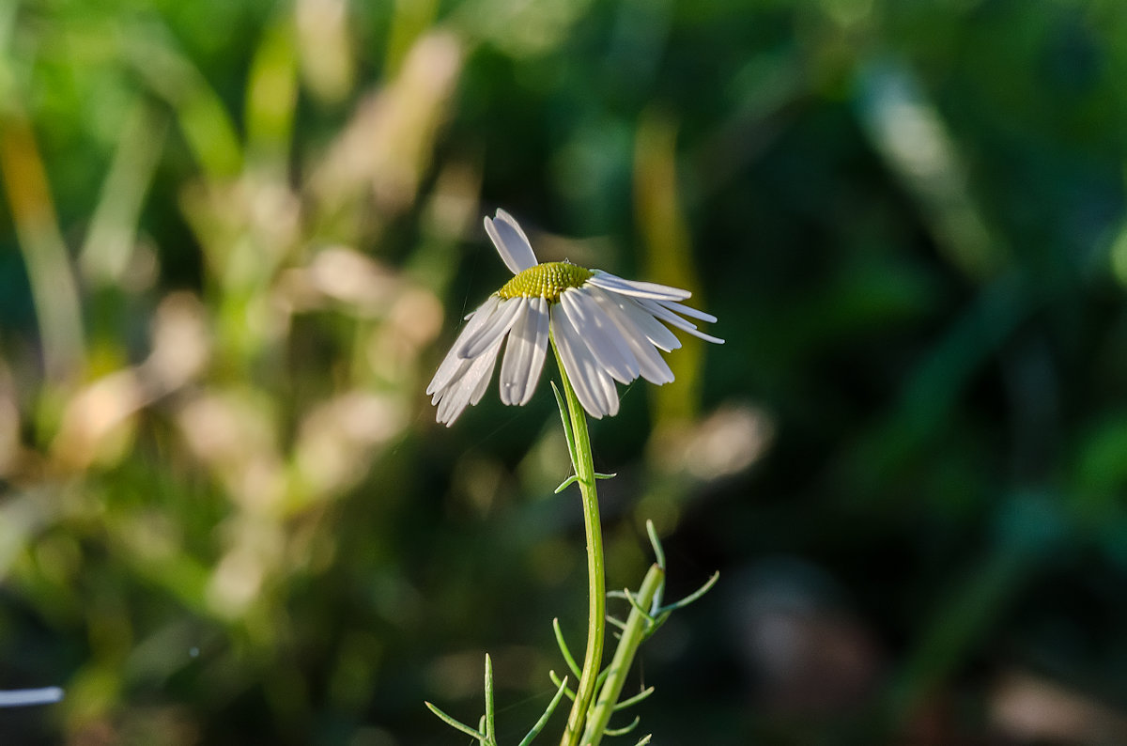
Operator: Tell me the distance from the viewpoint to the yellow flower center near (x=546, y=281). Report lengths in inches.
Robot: 6.2 in
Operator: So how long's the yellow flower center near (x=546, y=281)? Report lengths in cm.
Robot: 1.0 cm
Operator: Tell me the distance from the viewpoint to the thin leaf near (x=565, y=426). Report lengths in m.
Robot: 0.163 m
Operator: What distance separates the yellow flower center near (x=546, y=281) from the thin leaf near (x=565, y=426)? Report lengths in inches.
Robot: 0.7 in
